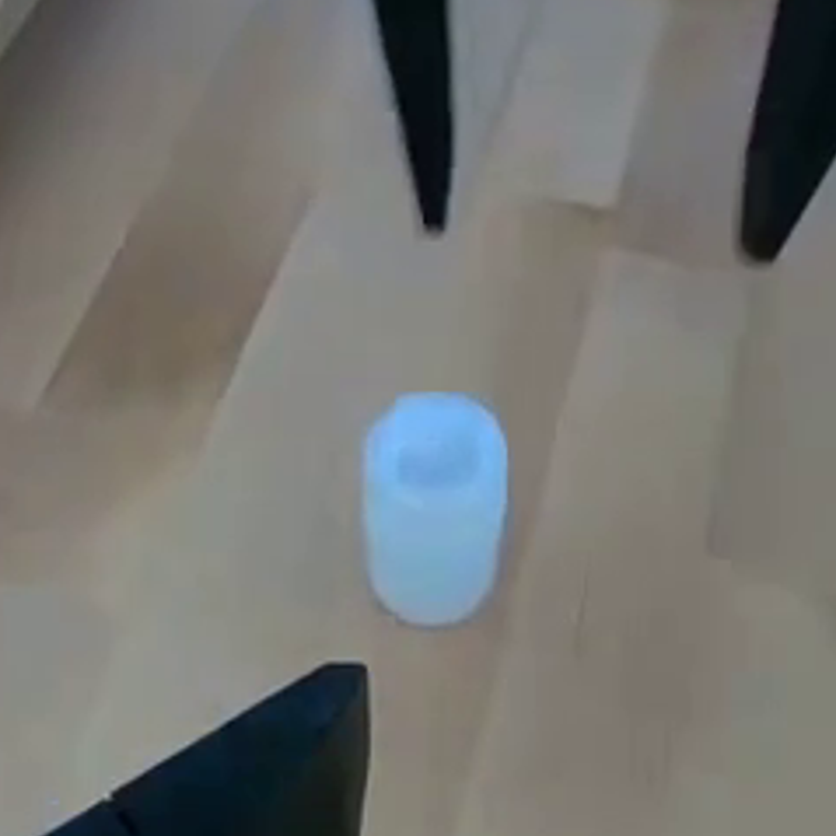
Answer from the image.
- What's the small whitish bottle near (431,512)'s width?
- 1.3 in, roughly.
